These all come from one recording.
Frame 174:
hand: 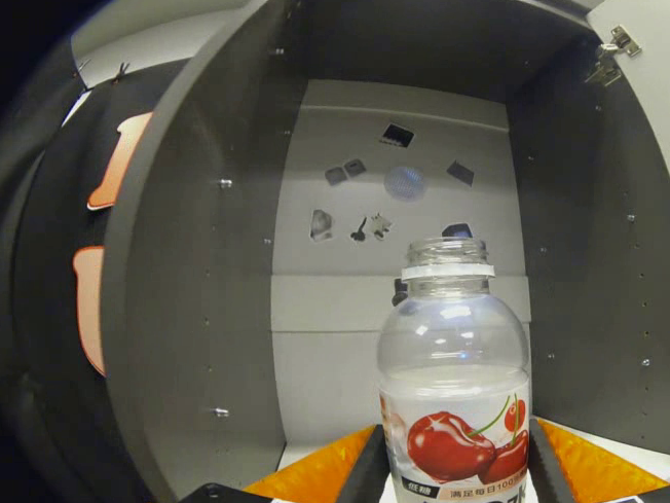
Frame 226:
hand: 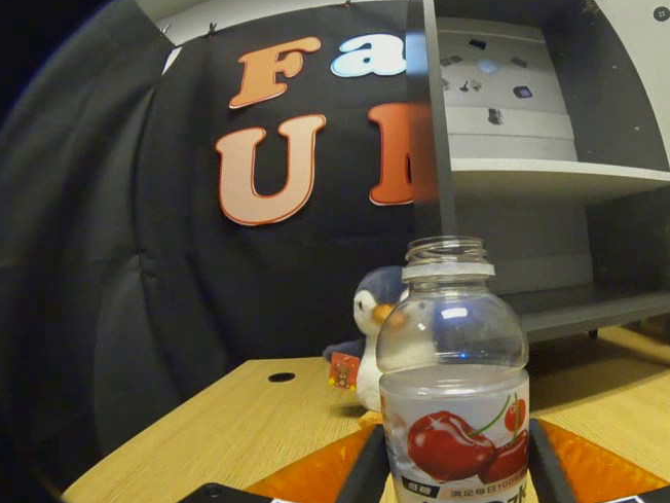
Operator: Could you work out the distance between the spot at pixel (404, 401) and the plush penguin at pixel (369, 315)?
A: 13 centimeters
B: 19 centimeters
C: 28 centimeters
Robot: C
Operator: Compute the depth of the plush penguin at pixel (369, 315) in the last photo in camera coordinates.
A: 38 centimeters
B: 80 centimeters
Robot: A
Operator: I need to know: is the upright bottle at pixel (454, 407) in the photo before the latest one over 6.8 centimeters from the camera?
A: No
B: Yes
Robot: B
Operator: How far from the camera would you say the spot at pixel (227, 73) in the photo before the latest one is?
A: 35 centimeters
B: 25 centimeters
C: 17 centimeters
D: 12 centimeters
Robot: C
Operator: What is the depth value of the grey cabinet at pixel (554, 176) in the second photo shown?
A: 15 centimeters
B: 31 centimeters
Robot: B
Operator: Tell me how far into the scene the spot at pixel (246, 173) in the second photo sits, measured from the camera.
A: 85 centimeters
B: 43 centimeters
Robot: A
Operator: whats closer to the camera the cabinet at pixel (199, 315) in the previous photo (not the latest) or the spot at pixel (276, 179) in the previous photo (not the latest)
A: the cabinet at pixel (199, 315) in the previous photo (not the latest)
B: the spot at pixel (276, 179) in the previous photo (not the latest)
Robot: A
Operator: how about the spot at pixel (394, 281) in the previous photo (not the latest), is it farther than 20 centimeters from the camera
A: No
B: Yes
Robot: B
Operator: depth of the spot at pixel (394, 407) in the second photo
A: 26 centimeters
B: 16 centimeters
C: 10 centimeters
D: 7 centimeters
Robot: C
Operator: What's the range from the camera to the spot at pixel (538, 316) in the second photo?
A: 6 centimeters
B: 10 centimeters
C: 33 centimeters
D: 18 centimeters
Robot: C
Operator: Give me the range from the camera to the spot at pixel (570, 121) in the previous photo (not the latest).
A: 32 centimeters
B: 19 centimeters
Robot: A
